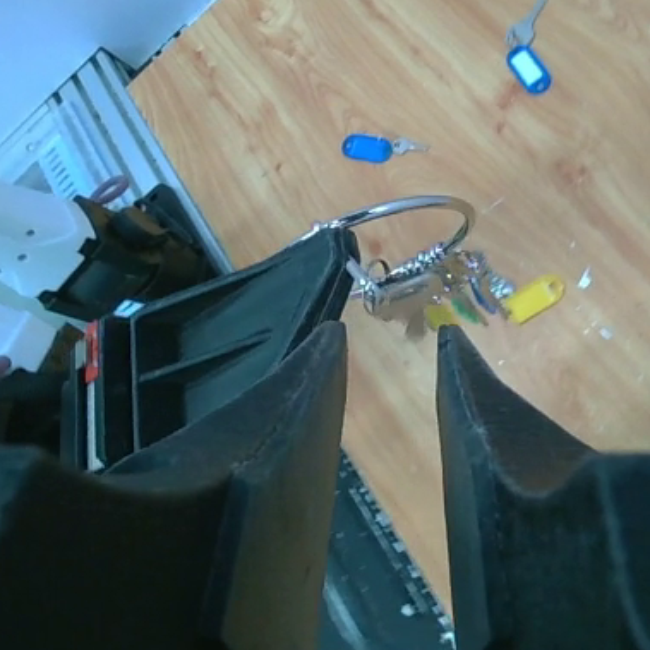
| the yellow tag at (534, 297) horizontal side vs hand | right |
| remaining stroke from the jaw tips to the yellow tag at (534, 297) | 21.5 cm |
